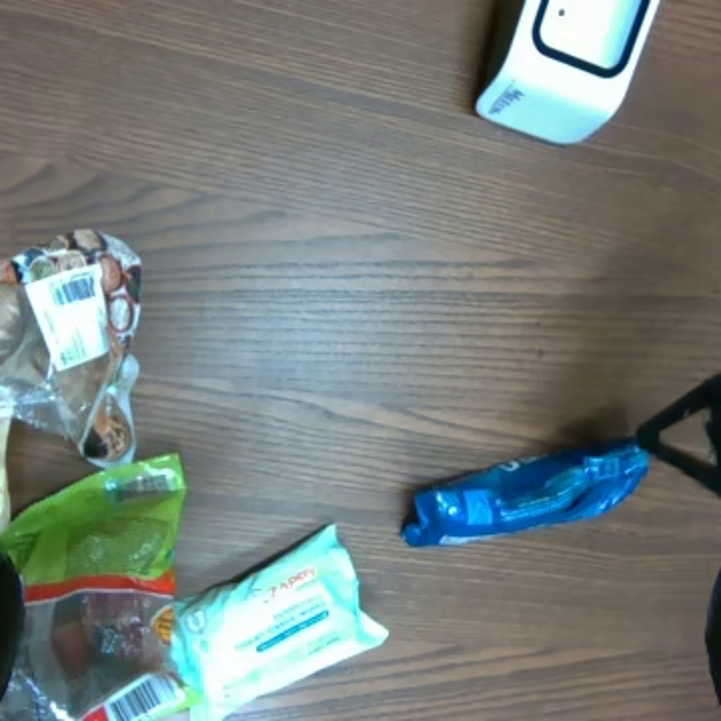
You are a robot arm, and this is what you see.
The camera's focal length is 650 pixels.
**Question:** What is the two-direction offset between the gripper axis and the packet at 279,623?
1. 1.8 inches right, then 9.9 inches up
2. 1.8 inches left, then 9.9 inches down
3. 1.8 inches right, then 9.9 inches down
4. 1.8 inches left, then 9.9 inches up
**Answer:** 2

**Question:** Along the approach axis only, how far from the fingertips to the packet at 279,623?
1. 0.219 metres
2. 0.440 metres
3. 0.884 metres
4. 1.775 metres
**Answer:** 1

